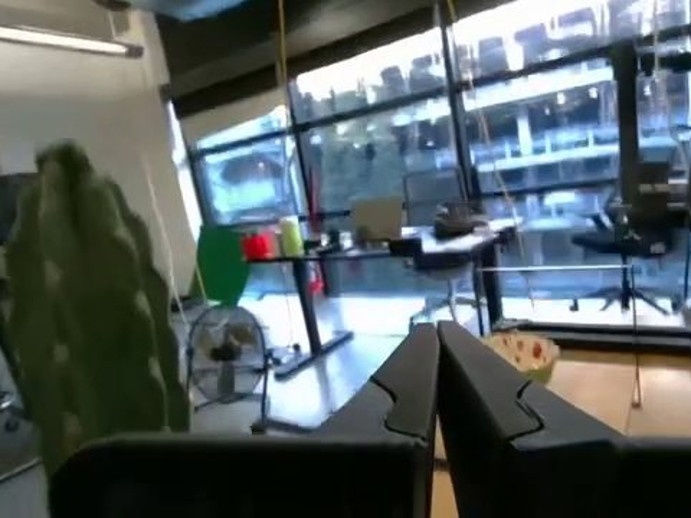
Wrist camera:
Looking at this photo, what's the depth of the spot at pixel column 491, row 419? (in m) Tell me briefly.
0.06m.
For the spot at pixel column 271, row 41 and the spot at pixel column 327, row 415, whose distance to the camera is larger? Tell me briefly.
My answer is the spot at pixel column 271, row 41.
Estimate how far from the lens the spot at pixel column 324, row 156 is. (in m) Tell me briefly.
Close to 3.80m.
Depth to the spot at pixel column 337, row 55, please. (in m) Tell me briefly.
The spot at pixel column 337, row 55 sits about 3.52m away.
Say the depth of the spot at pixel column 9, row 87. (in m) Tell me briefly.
3.49m.
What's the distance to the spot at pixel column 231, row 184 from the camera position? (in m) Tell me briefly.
Depth: 4.25m.
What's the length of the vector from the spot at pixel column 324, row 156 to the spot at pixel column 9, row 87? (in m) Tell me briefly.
Roughly 2.22m in a straight line.
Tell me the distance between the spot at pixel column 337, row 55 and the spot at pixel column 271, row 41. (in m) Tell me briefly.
Close to 0.51m.
